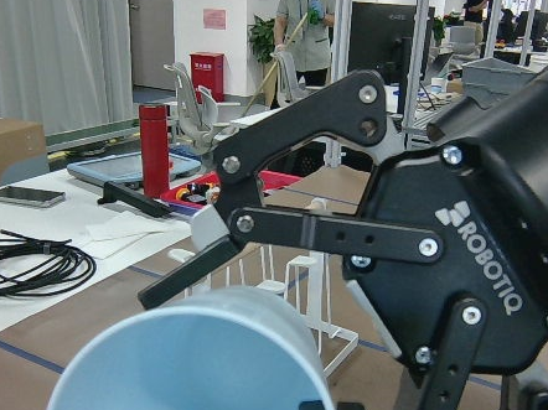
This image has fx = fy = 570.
[INFO] far object the spot at (325,336) vs the spot at (486,284): the spot at (325,336)
[INFO] nearer of the spot at (402,245) and the spot at (293,353): the spot at (293,353)
[INFO] 3D dist the spot at (0,55) to the spot at (293,353): 4.149 m
[INFO] spatial distance the spot at (325,336) to the spot at (486,284): 0.554 m
